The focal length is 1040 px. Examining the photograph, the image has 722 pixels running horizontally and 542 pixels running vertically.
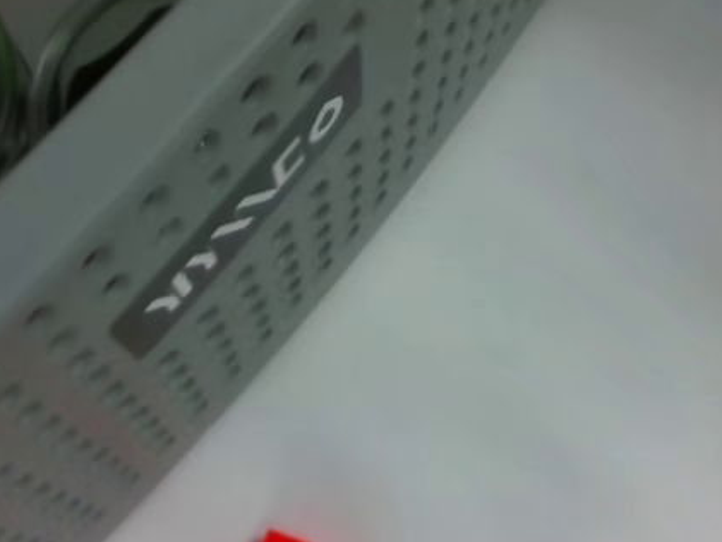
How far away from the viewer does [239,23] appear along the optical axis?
0.112m

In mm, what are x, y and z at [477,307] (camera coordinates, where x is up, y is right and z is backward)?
(-9, 30, -266)

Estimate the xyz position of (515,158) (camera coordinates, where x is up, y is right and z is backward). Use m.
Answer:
(0.029, 0.040, -0.280)

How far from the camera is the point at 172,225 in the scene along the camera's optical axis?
5.63 inches

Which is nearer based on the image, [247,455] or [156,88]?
[156,88]

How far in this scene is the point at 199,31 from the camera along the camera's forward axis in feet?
0.365

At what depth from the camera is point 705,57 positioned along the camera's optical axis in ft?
0.955

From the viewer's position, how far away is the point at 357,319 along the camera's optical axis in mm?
265

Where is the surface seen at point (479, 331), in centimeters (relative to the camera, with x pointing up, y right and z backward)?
(-1.5, 3.0, -26.4)

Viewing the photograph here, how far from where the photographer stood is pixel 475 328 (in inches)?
10.41

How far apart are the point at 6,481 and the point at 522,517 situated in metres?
0.134

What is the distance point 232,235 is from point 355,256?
0.093m

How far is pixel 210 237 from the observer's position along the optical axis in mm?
158

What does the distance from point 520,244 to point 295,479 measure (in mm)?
83

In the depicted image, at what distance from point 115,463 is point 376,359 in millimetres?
84

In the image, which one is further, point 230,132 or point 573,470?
point 573,470

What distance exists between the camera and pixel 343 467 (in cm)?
25.2

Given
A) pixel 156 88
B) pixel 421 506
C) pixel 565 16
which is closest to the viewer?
pixel 156 88

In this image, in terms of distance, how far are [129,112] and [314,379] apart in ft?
0.519

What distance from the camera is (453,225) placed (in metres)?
0.274

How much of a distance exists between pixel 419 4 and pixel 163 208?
6.5 cm

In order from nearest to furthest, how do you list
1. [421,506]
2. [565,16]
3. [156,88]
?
[156,88], [421,506], [565,16]
